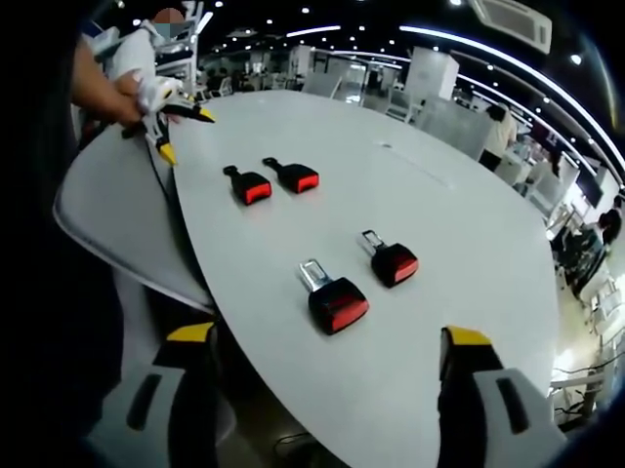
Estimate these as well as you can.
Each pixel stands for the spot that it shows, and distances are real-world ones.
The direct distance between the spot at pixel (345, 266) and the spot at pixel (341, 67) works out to 587.4 cm.
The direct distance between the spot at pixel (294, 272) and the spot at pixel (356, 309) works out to 8.6 cm.
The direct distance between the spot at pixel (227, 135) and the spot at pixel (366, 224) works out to 53.6 cm.
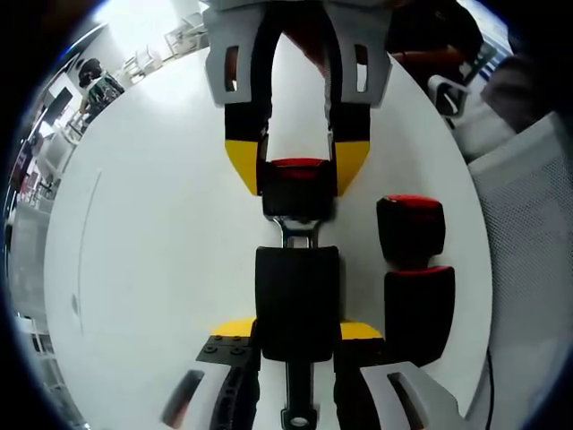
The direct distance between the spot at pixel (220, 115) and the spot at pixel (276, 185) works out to 14.4 cm.
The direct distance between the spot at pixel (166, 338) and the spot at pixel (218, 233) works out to 11.2 cm.
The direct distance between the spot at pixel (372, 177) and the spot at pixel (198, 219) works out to 15.5 cm.
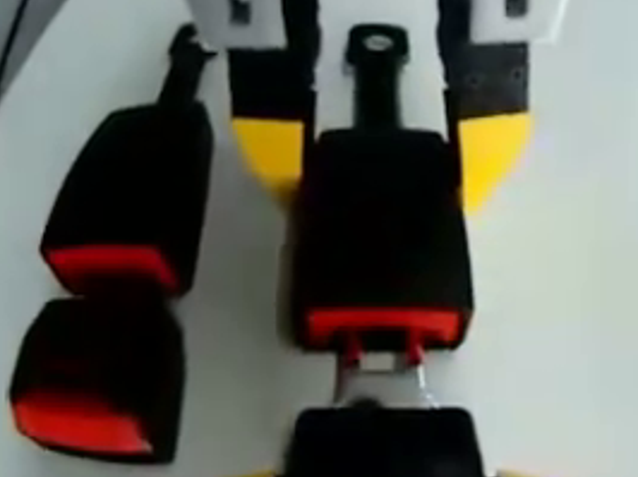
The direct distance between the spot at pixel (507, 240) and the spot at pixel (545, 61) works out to 11.1 cm.
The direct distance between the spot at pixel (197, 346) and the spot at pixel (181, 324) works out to 1.0 cm.
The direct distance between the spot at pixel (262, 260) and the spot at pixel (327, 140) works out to 4.6 cm.
